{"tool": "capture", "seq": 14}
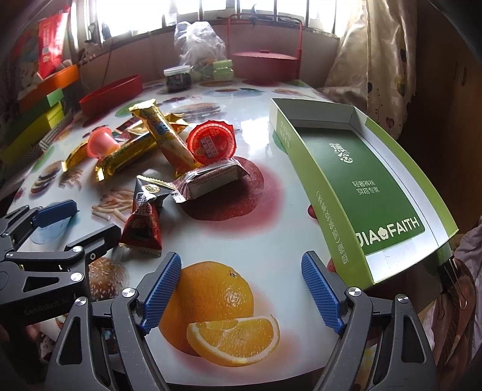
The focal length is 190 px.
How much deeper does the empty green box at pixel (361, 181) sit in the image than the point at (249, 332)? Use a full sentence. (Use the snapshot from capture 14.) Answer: The empty green box at pixel (361, 181) is more remote from the camera than the point at (249, 332) by 7.6 centimeters.
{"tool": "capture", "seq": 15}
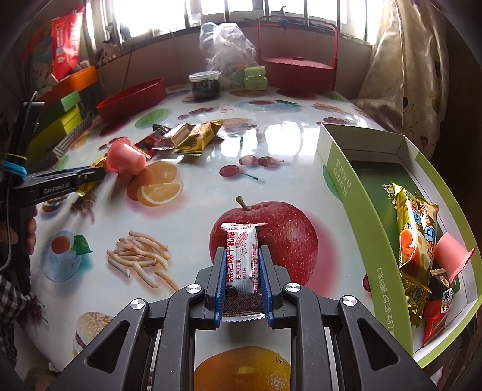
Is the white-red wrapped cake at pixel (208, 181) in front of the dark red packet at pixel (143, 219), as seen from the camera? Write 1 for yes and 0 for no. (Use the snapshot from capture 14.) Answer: 0
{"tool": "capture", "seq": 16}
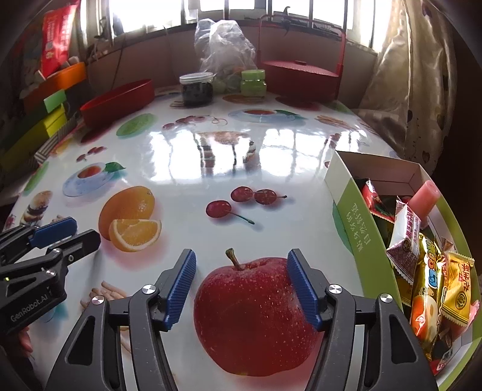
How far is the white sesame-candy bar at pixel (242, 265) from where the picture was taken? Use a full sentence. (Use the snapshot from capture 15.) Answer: In camera coordinates, the white sesame-candy bar at pixel (242, 265) has a depth of 10.7 centimeters.
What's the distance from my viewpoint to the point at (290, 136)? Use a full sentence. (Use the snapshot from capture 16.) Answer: From the lens, the point at (290, 136) is about 23.4 centimeters away.
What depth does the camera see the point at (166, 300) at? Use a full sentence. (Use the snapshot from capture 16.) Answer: The estimated depth of the point at (166, 300) from the camera is 6.8 centimeters.
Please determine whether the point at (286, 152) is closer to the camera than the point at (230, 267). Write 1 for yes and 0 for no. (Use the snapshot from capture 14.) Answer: 0
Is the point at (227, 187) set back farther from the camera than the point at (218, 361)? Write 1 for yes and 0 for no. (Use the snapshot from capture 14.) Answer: 1
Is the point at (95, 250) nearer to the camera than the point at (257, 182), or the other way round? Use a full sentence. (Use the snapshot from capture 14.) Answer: Of the point at (257, 182) and the point at (95, 250), the one in front from the camera's view is the point at (95, 250).
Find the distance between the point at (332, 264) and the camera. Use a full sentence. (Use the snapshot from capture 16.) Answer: In camera coordinates, the point at (332, 264) has a depth of 11.9 centimeters.
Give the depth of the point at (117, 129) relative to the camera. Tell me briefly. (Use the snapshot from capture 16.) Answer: The camera depth at the point at (117, 129) is 27.9 centimeters.
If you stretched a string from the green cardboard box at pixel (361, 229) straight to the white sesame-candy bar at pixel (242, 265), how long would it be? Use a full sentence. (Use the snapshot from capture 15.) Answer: Between the green cardboard box at pixel (361, 229) and the white sesame-candy bar at pixel (242, 265), the distance is 9.4 centimeters.
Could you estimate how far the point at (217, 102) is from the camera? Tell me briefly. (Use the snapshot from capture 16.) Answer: The camera depth at the point at (217, 102) is 33.1 centimeters.
